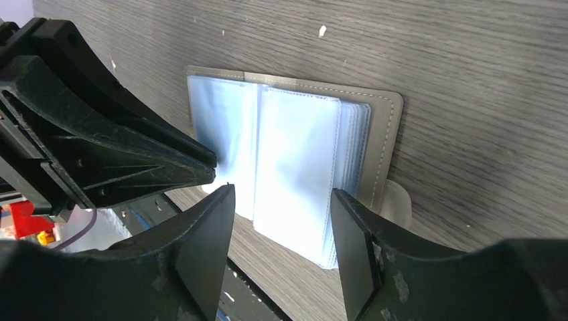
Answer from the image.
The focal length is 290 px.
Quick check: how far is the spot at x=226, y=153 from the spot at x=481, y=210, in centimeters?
15.1 centimeters.
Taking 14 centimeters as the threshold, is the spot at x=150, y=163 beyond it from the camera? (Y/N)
Y.
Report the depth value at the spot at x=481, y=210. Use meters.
0.119 meters.
